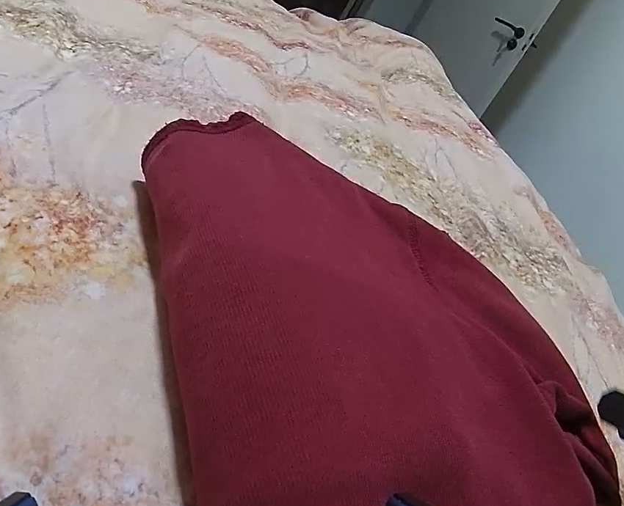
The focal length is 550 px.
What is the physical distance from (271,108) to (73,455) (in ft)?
1.49

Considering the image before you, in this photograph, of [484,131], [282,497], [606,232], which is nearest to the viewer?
[282,497]

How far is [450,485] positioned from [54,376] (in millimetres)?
141

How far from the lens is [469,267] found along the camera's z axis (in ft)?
1.00

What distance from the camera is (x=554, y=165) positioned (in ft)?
7.39

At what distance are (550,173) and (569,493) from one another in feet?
7.67

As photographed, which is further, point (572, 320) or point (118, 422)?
point (572, 320)

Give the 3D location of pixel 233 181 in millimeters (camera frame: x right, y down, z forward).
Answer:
(-36, -34, 255)

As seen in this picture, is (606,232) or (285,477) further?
(606,232)

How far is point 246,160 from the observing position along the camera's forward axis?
0.912ft

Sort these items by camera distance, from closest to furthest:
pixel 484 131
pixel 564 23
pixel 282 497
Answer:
1. pixel 282 497
2. pixel 484 131
3. pixel 564 23

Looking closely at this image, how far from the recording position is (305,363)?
0.17m

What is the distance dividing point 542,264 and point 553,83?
7.036ft

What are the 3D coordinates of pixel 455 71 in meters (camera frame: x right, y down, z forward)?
(0.704, -0.886, 2.468)

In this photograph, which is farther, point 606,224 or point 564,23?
point 564,23

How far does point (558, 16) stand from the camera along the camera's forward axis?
2.42m

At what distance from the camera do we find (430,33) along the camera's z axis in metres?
2.72

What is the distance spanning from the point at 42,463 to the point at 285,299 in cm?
10.1

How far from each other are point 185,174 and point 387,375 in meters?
0.14

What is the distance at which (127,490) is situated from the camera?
0.16m

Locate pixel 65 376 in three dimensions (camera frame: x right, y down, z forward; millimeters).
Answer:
(-88, 43, 178)

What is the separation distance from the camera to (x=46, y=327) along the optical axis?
0.19 meters

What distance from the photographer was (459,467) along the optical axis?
16.0 centimetres
